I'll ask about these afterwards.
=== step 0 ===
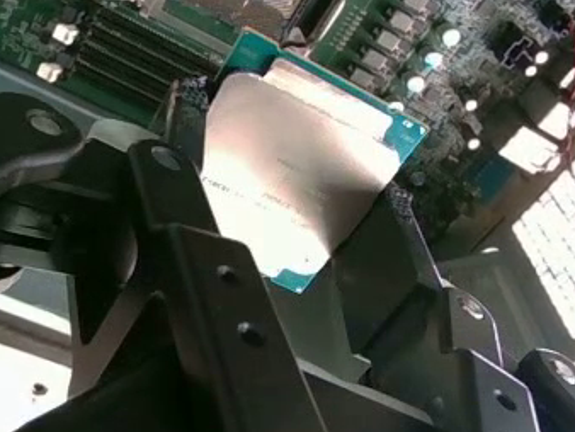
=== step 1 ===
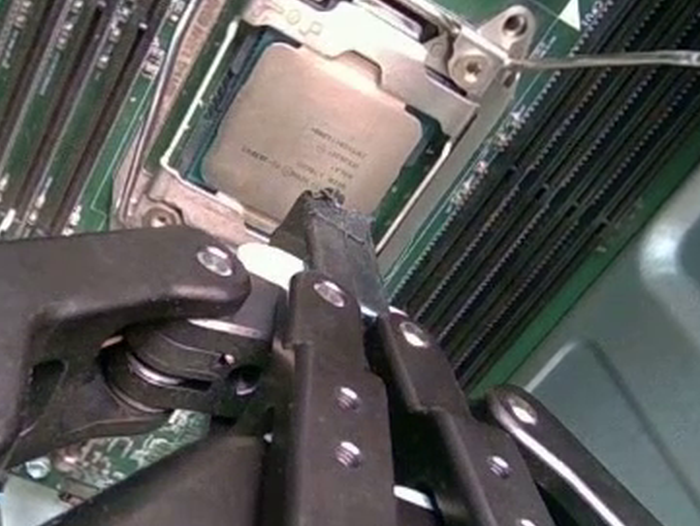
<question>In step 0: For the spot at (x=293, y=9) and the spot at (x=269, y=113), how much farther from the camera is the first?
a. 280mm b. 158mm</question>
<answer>b</answer>
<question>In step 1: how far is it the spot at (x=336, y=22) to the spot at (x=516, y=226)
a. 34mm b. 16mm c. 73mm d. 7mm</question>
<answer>c</answer>
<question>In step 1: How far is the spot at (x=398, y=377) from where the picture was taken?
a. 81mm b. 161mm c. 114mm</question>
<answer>c</answer>
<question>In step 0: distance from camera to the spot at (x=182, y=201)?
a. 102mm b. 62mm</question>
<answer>a</answer>
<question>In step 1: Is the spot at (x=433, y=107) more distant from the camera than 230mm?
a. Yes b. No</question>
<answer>b</answer>
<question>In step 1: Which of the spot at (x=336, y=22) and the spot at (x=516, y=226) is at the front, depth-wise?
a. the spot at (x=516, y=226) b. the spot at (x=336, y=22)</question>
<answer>b</answer>
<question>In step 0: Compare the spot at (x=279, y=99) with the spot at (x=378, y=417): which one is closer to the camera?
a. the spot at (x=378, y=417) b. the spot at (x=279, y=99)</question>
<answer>a</answer>
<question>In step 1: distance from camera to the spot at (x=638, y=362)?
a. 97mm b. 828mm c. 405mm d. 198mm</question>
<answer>d</answer>
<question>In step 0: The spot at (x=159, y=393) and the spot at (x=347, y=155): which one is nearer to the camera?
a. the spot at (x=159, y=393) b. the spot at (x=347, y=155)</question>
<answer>a</answer>
